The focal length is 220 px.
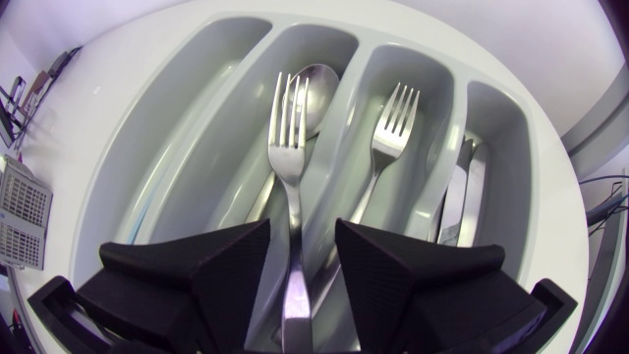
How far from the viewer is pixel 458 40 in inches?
8.24

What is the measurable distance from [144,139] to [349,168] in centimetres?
16.5

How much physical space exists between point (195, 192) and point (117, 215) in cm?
10.5

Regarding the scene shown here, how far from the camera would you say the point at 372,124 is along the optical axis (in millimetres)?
160

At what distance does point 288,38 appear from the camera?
144mm

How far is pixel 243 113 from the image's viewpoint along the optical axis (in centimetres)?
13.7

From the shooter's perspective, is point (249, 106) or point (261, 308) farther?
point (249, 106)

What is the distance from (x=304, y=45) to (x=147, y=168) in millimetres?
166

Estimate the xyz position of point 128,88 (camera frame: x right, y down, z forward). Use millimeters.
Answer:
(-254, -110, 231)

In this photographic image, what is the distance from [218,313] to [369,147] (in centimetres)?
13.5

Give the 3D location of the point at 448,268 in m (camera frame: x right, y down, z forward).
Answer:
(0.040, 0.029, 0.048)

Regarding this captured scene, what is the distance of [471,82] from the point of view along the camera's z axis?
0.350 ft

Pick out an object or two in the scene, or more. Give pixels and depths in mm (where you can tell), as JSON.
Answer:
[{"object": "fork", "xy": [288, 147]}, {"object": "spoon", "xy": [316, 84], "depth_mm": 155}]

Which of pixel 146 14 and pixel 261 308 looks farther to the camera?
pixel 146 14

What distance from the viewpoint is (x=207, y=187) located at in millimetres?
128

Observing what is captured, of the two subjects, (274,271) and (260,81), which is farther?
(260,81)

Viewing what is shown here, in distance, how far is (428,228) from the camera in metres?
0.107

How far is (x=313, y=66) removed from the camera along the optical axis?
159 millimetres
